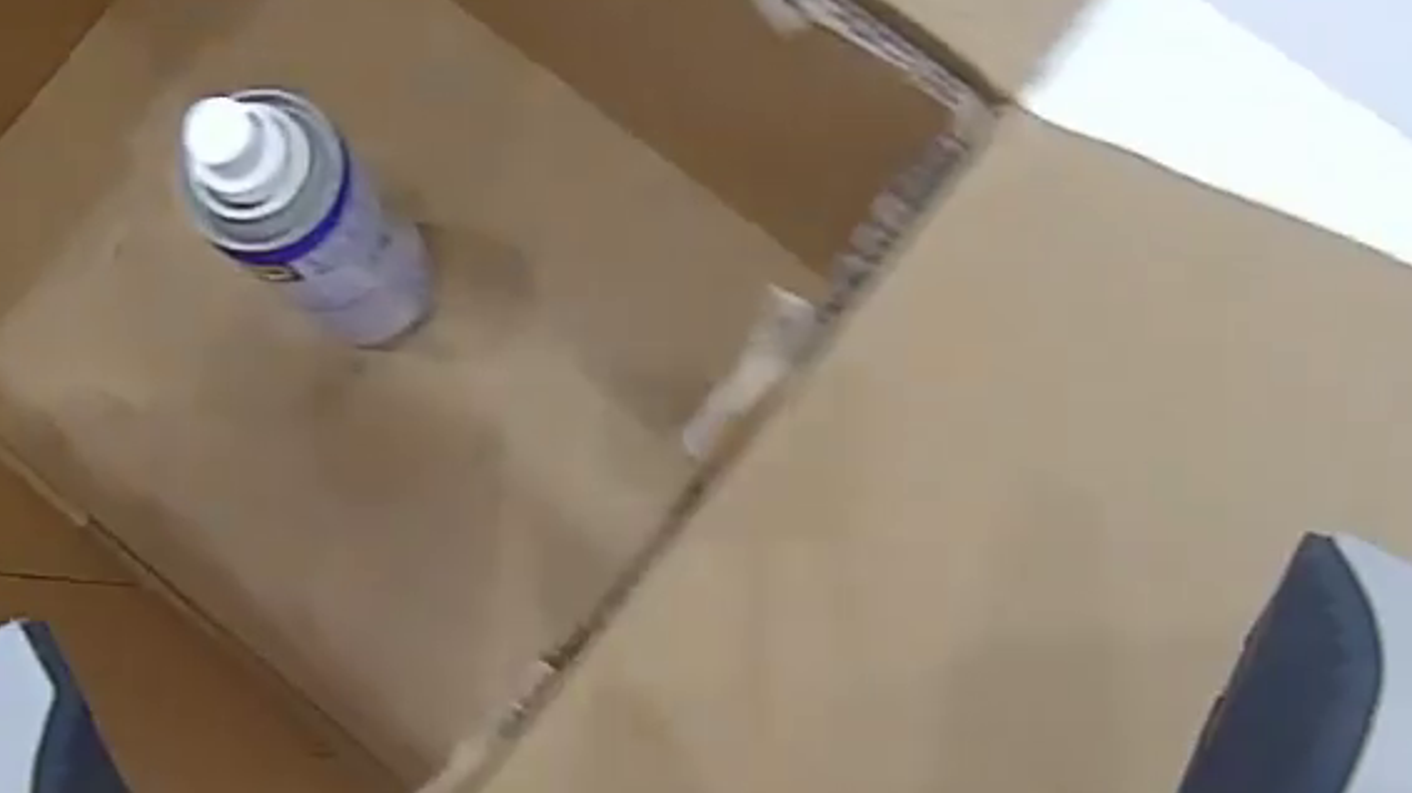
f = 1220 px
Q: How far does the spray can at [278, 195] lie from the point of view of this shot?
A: approx. 11.9 inches
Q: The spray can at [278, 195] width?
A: approx. 1.6 inches
